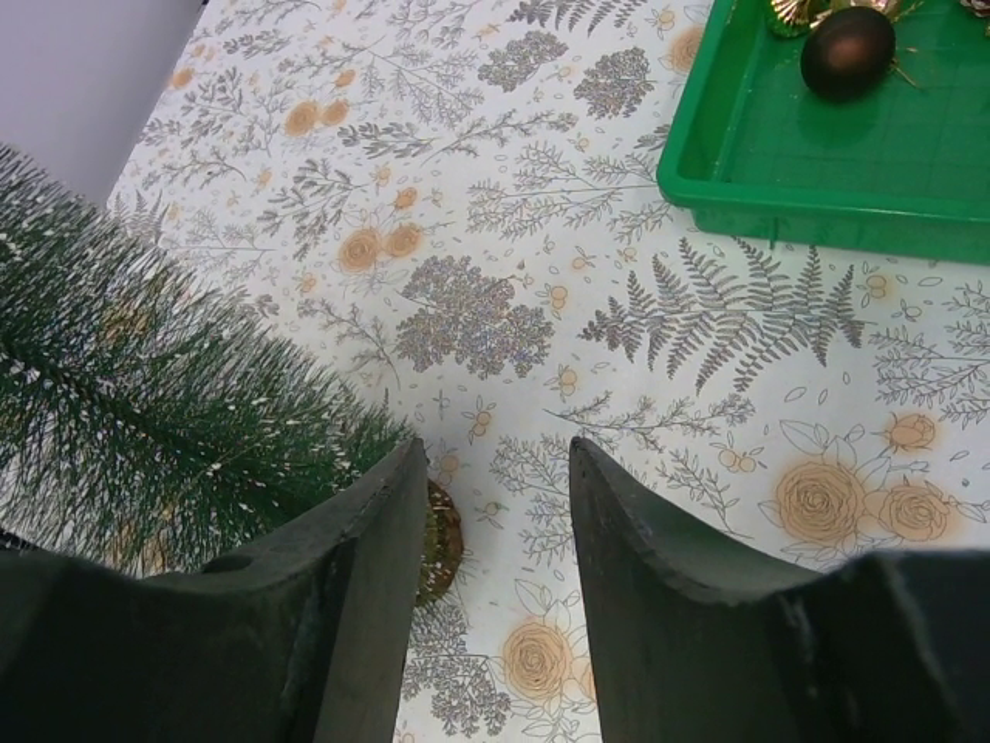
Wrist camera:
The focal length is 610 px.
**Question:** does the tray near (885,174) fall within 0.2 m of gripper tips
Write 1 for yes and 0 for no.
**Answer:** 0

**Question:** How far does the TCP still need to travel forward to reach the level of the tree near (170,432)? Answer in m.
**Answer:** 0.048 m

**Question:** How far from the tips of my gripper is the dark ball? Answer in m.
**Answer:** 0.334 m

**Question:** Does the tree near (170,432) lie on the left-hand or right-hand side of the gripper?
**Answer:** left

